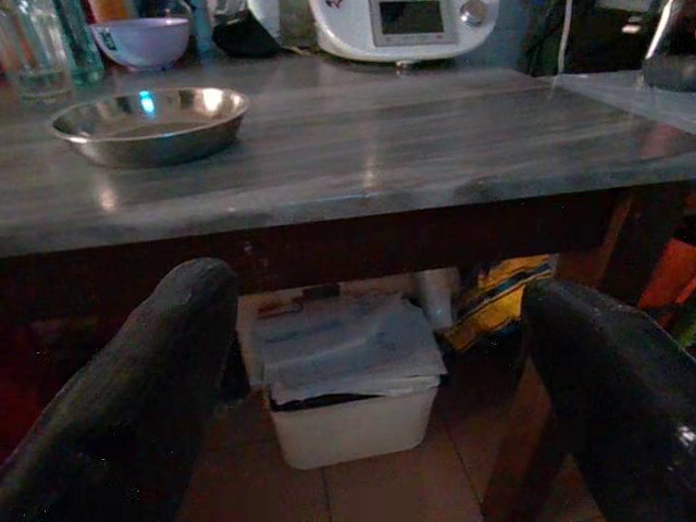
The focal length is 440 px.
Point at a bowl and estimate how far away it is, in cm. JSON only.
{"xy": [182, 111], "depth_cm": 41.4}
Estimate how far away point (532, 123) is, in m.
0.415
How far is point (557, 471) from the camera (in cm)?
64.1
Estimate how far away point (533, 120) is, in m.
0.425
